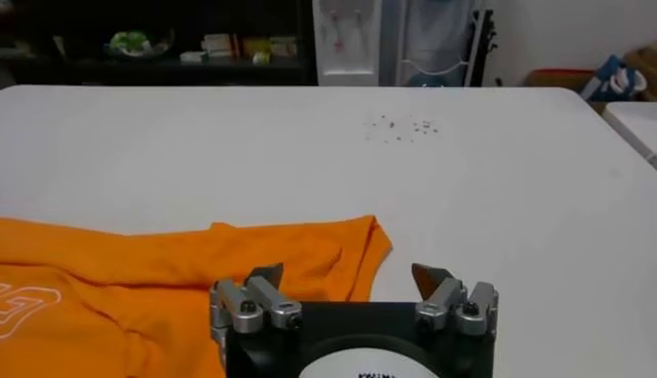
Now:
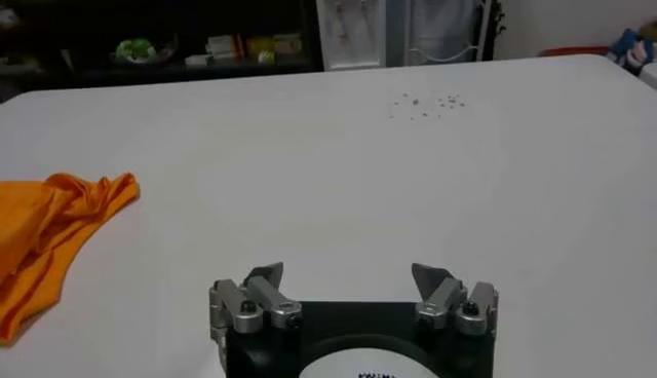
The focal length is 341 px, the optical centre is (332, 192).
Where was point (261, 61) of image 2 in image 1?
[255, 62]
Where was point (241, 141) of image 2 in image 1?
[222, 153]
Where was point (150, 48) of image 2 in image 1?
[145, 42]
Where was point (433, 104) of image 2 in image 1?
[409, 128]
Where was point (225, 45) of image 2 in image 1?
[221, 43]
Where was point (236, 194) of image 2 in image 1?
[211, 208]
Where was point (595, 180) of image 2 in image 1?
[546, 215]
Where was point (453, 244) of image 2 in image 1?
[406, 271]
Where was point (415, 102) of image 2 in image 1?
[392, 125]
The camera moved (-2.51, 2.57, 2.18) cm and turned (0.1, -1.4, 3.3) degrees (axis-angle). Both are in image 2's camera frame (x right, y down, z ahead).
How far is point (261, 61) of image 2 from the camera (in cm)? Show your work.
Same point in image 1: (255, 62)
Lens distortion: small
With the camera's turn undone = (255, 62) rotated by (-0.1, 1.4, -3.3) degrees = (256, 68)
Parallax in y = 68 - 61 = 7 px, too small to triangulate
Depth by eye ≈ 171.9 cm
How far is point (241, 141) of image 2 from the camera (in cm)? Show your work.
Same point in image 1: (222, 153)
Lens distortion: small
With the camera's turn undone = (222, 153) rotated by (-0.1, 1.4, -3.3) degrees = (229, 160)
Parallax in y = 160 - 141 = 19 px
Pixels from centre = 160 - 192 = -32 px
Depth = (focal length × move down - pixels from centre × move ahead) / parallax = (341 × 2.57 - (-32) × 2.18) / 19 = (876.37 - (-69.76)) / 19 = 946.13 / 19 = 49.8 cm
